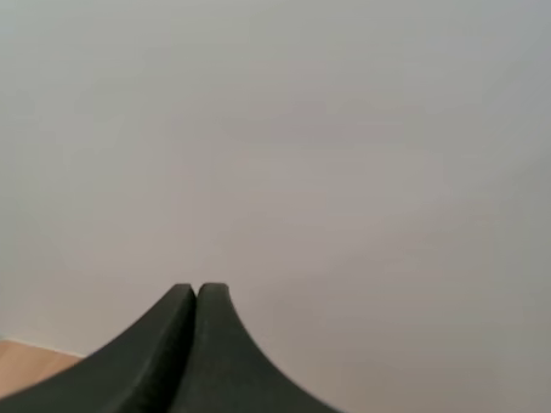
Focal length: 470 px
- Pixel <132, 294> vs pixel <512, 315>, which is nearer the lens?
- Pixel <512, 315>.
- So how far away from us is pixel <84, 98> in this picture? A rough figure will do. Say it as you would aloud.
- Thirty-nine centimetres.
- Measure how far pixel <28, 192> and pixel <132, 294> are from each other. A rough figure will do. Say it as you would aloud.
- Sixteen centimetres.
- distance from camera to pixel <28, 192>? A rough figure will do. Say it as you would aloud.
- Forty-nine centimetres.
